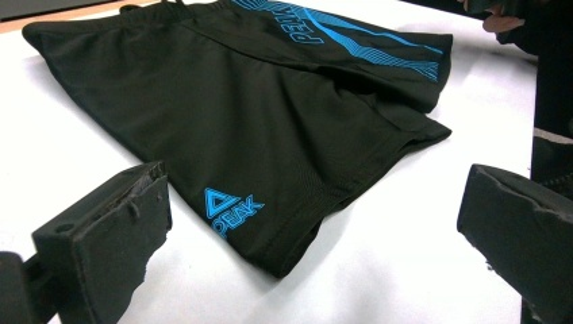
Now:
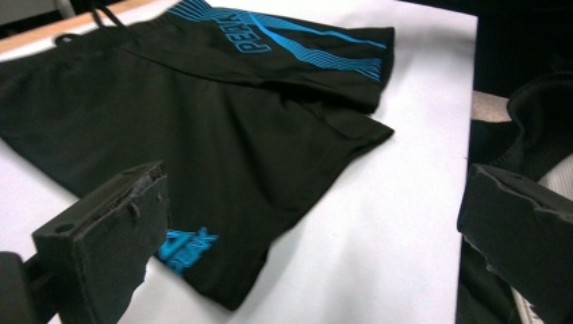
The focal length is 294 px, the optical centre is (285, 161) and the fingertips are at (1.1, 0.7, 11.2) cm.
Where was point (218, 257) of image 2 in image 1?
[265, 223]
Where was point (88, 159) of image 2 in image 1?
[141, 117]
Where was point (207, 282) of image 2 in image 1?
[252, 247]
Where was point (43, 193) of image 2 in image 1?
[96, 139]
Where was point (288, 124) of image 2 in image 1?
[341, 110]
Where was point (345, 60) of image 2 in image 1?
[400, 60]
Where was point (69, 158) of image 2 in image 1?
[123, 114]
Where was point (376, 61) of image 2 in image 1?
[433, 64]
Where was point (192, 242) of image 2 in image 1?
[238, 206]
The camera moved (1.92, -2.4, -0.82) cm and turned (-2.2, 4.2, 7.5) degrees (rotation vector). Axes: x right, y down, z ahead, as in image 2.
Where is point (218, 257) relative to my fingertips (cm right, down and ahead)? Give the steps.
Same point in image 1: (265, 223)
Lens distortion: small
Without the rotation = (265, 223) rotated by (2.2, -4.2, -7.5) degrees = (251, 215)
Shift in y = 215 - 257 = -42 px
Pixels from centre = 215 - 161 = 54 px
Depth = (focal length * move down - pixels from centre * move ahead) / shift = (294 * (-2.4) - 54 * (-0.82)) / (-42) = (-705.6 - (-44.28)) / (-42) = -661.32 / (-42) = 15.7 cm
Right of the camera = (x - centre x) * depth / focal length = (218 - 285) * 15.7 / 294 = -3.6 cm
Down from the camera = (y - centre y) * depth / focal length = (257 - 161) * 15.7 / 294 = 5.1 cm
Offset = (right, down, depth) - fingertips = (-3.6, 5.1, 15.7) - (1.1, 0.7, 11.2) = (-4.7, 4.4, 4.5) cm
If I closed now, would that point be between the fingertips? no
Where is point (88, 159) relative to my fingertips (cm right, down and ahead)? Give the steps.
Same point in image 1: (141, 117)
Lens distortion: small
Without the rotation = (141, 117) rotated by (2.2, -4.2, -7.5) degrees = (107, 125)
Shift in y = 125 - 159 = -34 px
Pixels from centre = 125 - 161 = -36 px
Depth = (focal length * move down - pixels from centre * move ahead) / shift = (294 * (-2.4) - (-36) * (-0.82)) / (-34) = (-705.6 - 29.52) / (-34) = -735.12 / (-34) = 21.6 cm
Right of the camera = (x - centre x) * depth / focal length = (88 - 285) * 21.6 / 294 = -14.5 cm
Down from the camera = (y - centre y) * depth / focal length = (159 - 161) * 21.6 / 294 = -0.1 cm
Offset = (right, down, depth) - fingertips = (-14.5, -0.1, 21.6) - (1.1, 0.7, 11.2) = (-15.6, -0.8, 10.4) cm
If I closed now, would that point be between the fingertips? no
